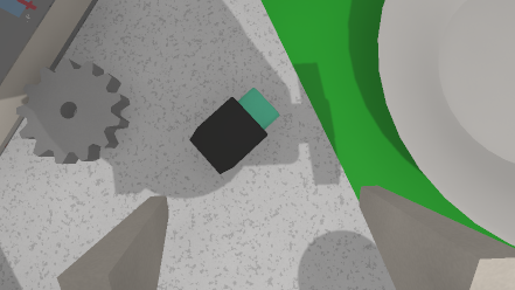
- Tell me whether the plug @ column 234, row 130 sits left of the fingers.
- yes
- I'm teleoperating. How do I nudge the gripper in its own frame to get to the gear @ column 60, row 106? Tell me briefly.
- About 86 mm left, 27 mm up and 29 mm forward.
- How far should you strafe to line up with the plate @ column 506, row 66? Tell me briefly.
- Approximately 115 mm right.
